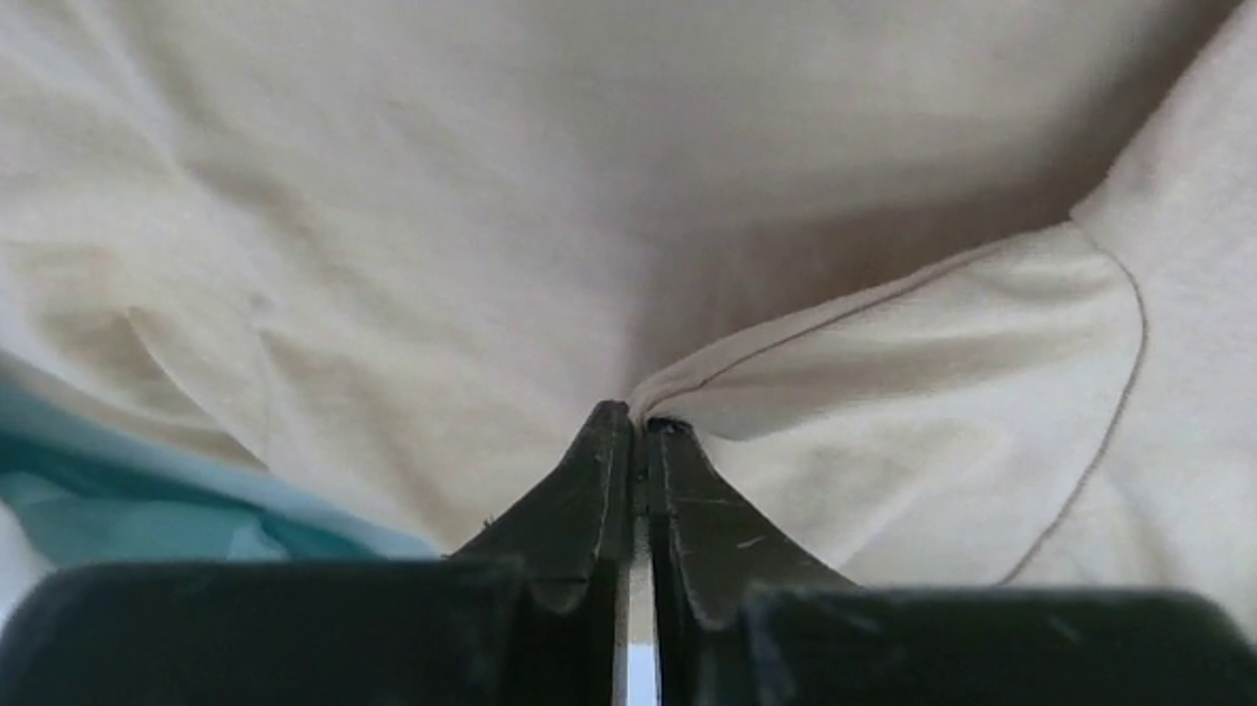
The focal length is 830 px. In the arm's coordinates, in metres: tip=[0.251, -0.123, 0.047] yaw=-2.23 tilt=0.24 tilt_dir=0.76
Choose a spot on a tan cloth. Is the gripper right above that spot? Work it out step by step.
Tan cloth: at (382, 132)
Spot straight below the gripper: (679, 293)
Offset right in the image ≈ -0.056 m
Offset up in the image ≈ 0.034 m
Image right, in the arm's axes = (cos(yaw), sin(yaw)) = (cos(-2.23), sin(-2.23)) = (-0.612, -0.790)
Image up, in the arm's axes = (-sin(yaw), cos(yaw)) = (0.790, -0.612)
Move = offset right × image right + offset up × image up = -0.056 × (-0.612, -0.790) + 0.034 × (0.790, -0.612) = (0.061, 0.023) m
Target = tip + move = (0.251, -0.123) + (0.061, 0.023) = (0.312, -0.100) m
Length of the move = √(0.061² + 0.023²) = 0.065 m
Lined up (within 0.02 m)? 0.065 ≥ 0.02, so no
